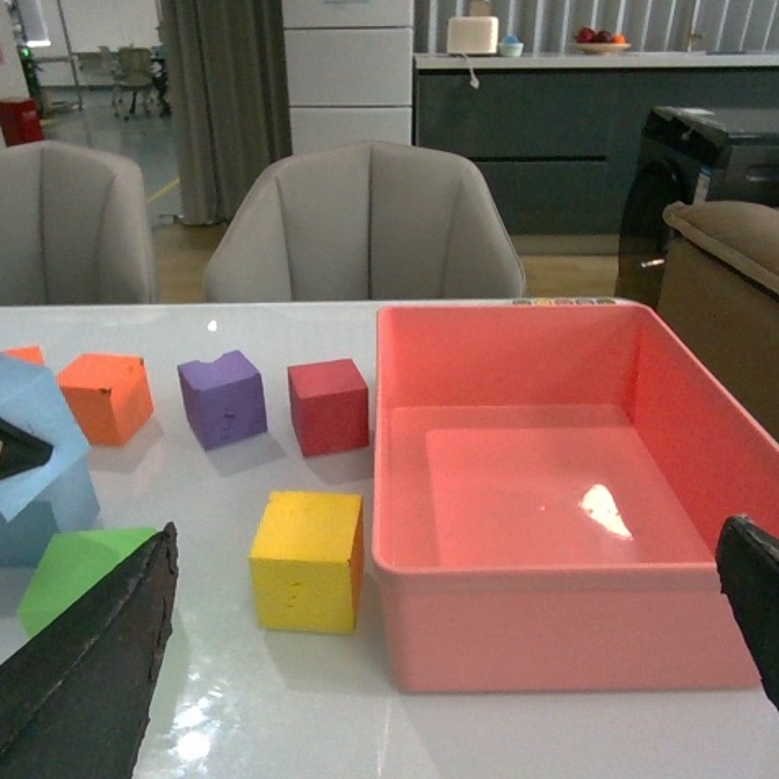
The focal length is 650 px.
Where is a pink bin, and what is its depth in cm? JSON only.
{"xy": [565, 460], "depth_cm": 55.3}
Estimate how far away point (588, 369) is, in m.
0.607
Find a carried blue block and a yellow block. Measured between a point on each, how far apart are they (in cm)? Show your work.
Carried blue block: at (23, 398), depth ≈ 38.3 cm
Yellow block: at (306, 553), depth ≈ 37.6 cm
Gap across the image ≈ 19.1 cm
Depth gap = 38.3 − 37.6 = 0.7 cm
Straight-line distance = √(gap across the image² + depth gap²) = √(19.1² + 0.7²) = 19.1 cm
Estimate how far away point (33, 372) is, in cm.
39.6
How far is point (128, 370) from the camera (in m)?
0.589
